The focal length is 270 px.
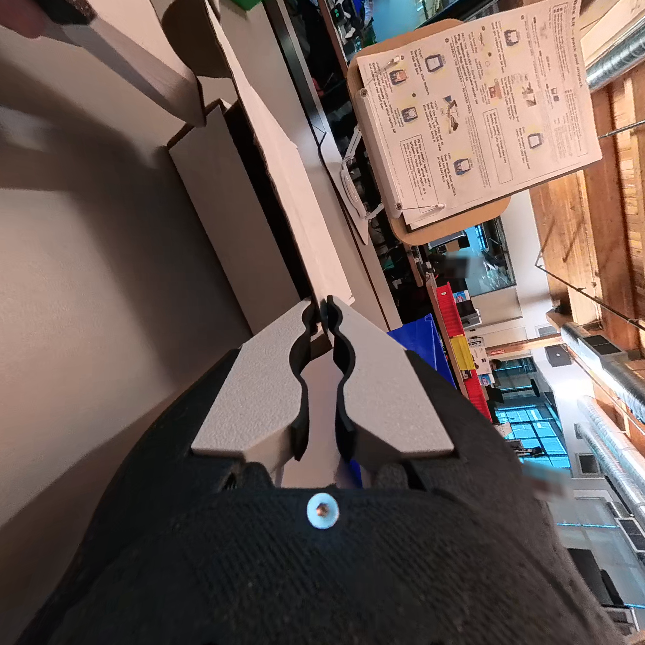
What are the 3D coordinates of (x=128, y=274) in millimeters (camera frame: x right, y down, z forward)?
(-100, -24, 139)

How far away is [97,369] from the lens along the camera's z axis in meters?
0.117

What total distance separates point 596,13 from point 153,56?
16.027ft

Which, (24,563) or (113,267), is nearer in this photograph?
(24,563)

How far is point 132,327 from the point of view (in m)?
0.134

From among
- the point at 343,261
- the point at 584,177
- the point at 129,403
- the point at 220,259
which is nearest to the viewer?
the point at 129,403

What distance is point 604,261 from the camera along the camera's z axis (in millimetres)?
4397

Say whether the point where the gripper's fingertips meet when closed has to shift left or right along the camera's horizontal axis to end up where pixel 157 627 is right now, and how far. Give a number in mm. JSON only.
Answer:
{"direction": "left", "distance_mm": 23}

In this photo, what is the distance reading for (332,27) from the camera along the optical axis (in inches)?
54.46

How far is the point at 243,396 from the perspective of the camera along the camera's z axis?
77mm

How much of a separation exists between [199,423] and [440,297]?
212.5 centimetres

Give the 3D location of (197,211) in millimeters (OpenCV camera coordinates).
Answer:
(-85, -75, 184)

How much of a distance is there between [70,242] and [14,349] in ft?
0.169

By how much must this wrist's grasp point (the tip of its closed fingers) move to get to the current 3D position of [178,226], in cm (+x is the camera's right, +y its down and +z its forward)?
(-9.3, -4.8, 2.3)

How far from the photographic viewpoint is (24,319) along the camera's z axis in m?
0.101

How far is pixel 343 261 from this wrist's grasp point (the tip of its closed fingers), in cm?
31.9

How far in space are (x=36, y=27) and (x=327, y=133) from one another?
59.7 cm

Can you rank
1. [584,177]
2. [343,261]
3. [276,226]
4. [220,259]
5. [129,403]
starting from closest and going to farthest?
[129,403] < [276,226] < [220,259] < [343,261] < [584,177]

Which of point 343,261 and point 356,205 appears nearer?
point 343,261

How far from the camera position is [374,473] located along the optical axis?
73mm

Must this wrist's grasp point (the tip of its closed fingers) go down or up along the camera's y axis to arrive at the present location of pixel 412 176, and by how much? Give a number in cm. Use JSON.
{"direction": "up", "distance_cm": 24.7}

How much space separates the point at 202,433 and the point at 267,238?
5.05 inches

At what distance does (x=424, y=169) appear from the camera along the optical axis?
48.5 centimetres

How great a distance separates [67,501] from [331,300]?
0.125 m

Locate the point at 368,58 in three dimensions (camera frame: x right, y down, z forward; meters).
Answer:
(0.077, -0.441, 0.452)

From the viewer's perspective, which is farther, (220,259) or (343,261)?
(343,261)

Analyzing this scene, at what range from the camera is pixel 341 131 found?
1831 mm
